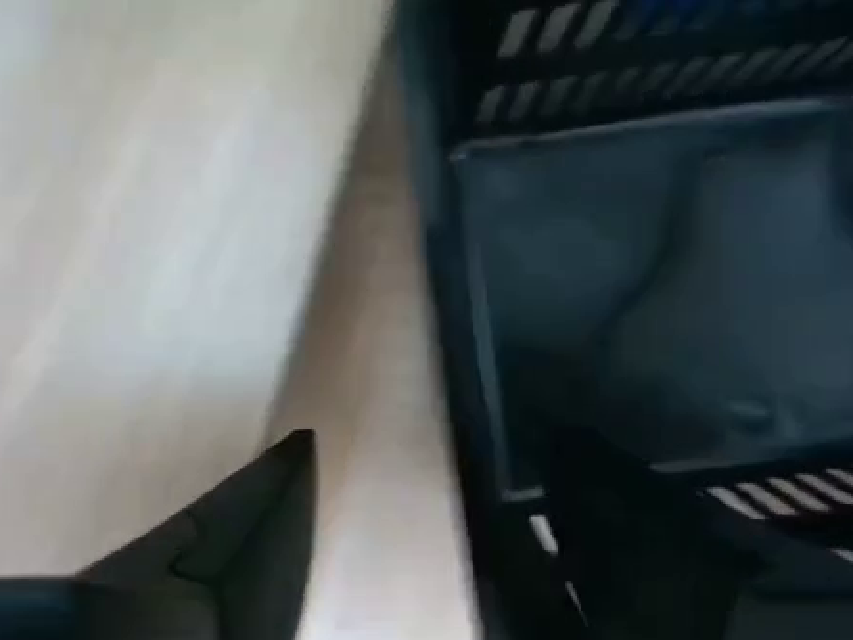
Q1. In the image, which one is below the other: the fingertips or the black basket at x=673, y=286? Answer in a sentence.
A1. In the image, the fingertips are below the black basket at x=673, y=286.

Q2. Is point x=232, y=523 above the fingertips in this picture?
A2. No.

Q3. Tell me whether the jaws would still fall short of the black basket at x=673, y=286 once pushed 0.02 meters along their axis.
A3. yes

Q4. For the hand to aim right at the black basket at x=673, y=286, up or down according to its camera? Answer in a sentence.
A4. Go up.

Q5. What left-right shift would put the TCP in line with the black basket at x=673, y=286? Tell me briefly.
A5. Roughly 0.054 meters right for the black basket at x=673, y=286.

